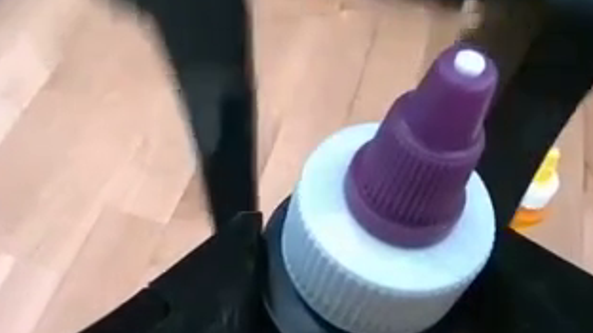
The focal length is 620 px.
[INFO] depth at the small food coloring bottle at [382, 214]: 0.078 metres.
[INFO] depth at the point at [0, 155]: 0.445 metres.
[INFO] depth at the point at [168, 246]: 0.414 metres.
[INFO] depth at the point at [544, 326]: 0.072 metres.
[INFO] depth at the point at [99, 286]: 0.394 metres.
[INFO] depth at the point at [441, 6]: 0.571 metres.
